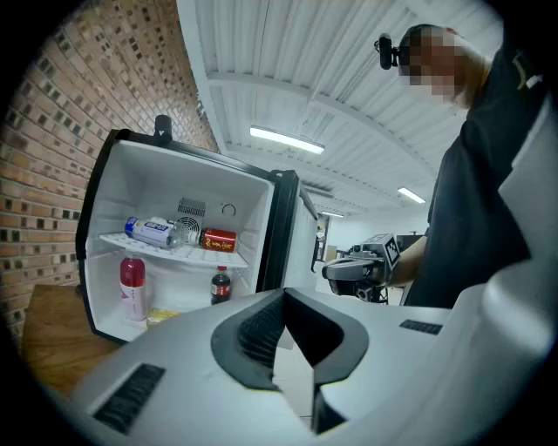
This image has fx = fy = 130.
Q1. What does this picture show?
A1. A wide-angle gripper view shows an open small fridge with drinks inside and a person in dark clothing standing to the right.

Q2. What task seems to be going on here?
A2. Handling items in a small fridge

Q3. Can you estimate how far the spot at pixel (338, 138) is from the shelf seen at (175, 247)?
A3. The direct distance between the shelf seen at (175, 247) and the spot at pixel (338, 138) works out to 2.58 m.

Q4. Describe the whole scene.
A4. An open mini fridge holding bottles and a red package stands beside a brick wall, with a gripper in the foreground. On the right, a person in a dark top with a camera on their head is near another gripper-like device. Overhead is a white ceiling with bright strip lights.

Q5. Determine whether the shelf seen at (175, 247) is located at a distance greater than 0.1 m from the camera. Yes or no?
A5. Yes.

